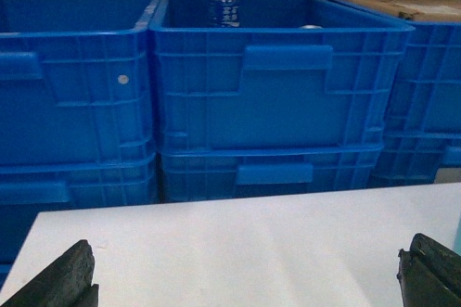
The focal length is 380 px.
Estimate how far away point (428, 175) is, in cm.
58.6
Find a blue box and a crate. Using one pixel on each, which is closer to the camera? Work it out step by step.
Blue box: pixel (212, 175), depth ≈ 51.4 cm
Crate: pixel (268, 83), depth ≈ 45.6 cm
Depths: 45.6 < 51.4
Answer: crate
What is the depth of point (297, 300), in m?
0.355
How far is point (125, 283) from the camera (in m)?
0.375
